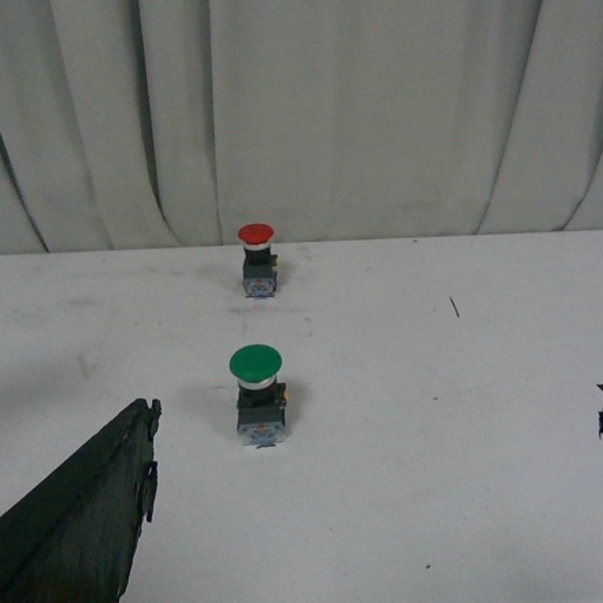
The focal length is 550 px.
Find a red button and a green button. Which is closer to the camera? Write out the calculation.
Red button: pixel (259, 233), depth ≈ 57.9 cm
Green button: pixel (255, 364), depth ≈ 39.4 cm
Compare the depths: 39.4 < 57.9
Closer: green button
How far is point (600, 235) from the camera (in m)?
0.708
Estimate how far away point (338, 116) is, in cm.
60.9
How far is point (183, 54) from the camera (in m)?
0.562
